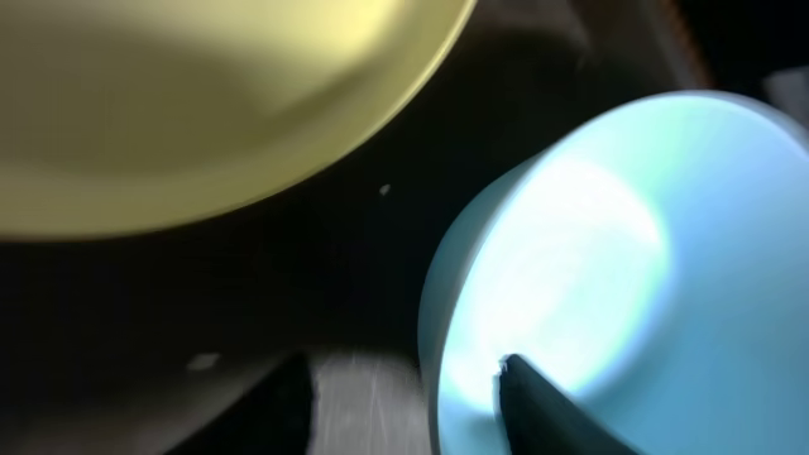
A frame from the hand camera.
**If this photo were rotated 360 degrees, which side would the light blue bowl at x=620, y=269 be on, right or left?**
right

**In the picture, is moving to the light blue bowl at x=620, y=269 from the centre a move away from or towards the left edge?**
away from

**In an upside-down mirrored copy of this picture, flipped only top to bottom, which half holds the part of the yellow plate at x=183, y=103: right or left?**
left

